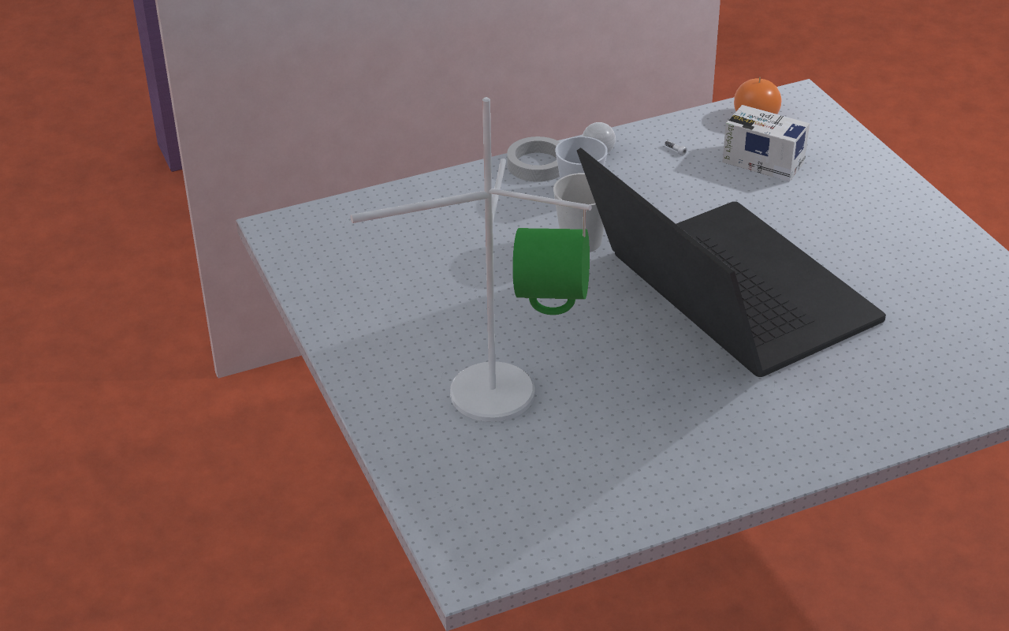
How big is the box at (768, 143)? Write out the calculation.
True size ≈ 13.6 cm
Edge pixels: (725, 131), (805, 154)
Size in the image = sqrt((805 - 725)^2 + (154 - 131)^2) = 83 px
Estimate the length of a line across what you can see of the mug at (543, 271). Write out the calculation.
True size ≈ 9.4 cm
Edge pixels: (512, 271), (589, 271)
Size in the image = 589 - 512 = 77 px
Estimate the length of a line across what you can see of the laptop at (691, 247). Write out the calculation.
True size ≈ 44.5 cm
Edge pixels: (581, 163), (825, 348)
Size in the image = sqrt((825 - 581)^2 + (348 - 163)^2) = 306 px
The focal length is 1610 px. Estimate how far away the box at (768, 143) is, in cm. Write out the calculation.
Distance = focal length * true size / size in the image = 1610 * 13.6 / 83 = 263.8 cm
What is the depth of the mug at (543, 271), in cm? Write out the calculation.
Distance = focal length * true size / size in the image = 1610 * 9.4 / 77 = 196.5 cm
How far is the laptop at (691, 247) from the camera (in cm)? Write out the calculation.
Distance = focal length * true size / size in the image = 1610 * 44.5 / 306 = 234.1 cm
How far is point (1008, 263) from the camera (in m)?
2.49
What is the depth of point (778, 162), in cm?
266.1
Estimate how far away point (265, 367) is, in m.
3.26
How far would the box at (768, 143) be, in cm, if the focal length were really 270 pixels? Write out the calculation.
Distance = focal length * true size / size in the image = 270 * 13.6 / 83 = 44.2 cm
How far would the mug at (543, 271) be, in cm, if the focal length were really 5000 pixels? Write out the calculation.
Distance = focal length * true size / size in the image = 5000 * 9.4 / 77 = 610.4 cm
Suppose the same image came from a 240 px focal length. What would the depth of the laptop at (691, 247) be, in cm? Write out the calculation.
Distance = focal length * true size / size in the image = 240 * 44.5 / 306 = 34.9 cm
